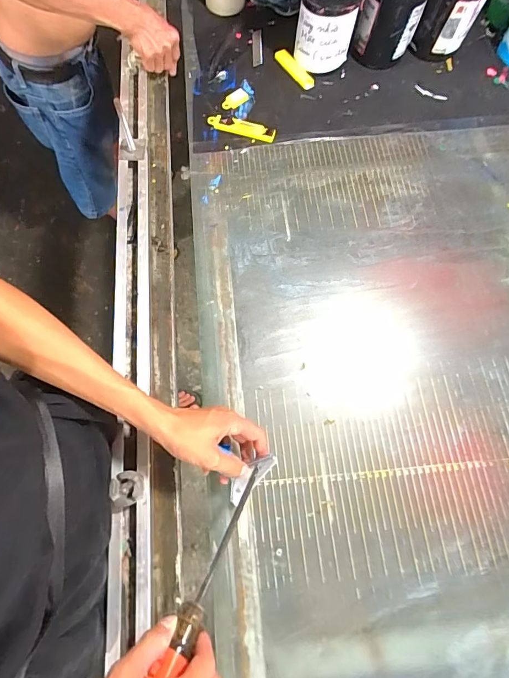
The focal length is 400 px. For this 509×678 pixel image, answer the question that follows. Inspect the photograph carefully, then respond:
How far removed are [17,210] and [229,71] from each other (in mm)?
1155

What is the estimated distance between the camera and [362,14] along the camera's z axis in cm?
70.1

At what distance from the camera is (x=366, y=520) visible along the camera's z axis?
56.8cm

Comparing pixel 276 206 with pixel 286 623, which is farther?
pixel 276 206

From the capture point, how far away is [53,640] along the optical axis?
0.403 m

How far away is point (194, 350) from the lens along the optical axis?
1426 millimetres

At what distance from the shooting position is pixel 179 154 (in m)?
1.724

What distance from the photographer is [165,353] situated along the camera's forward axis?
1.987 feet

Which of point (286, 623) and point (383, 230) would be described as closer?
point (286, 623)

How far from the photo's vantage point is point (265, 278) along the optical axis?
64.6cm

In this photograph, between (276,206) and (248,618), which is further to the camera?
(276,206)

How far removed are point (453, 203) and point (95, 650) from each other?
81.3cm

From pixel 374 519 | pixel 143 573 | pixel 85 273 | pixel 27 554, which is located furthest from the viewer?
pixel 85 273

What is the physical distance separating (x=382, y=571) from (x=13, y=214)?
1.671 metres

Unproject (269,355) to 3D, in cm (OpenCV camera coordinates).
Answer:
(2.0, 2.0, 61.5)

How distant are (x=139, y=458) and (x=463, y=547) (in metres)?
0.428

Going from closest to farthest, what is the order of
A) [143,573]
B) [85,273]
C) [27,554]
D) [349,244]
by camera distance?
[27,554], [143,573], [349,244], [85,273]

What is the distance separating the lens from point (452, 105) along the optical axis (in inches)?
30.74

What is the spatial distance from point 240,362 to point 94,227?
3.742 feet

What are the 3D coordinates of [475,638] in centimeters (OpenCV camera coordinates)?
(26.0, 34.8, 54.4)

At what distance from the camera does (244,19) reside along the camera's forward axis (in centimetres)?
80.6

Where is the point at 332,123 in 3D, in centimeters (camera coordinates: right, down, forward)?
(14.9, -41.9, 74.2)

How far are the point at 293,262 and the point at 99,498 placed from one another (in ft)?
1.407
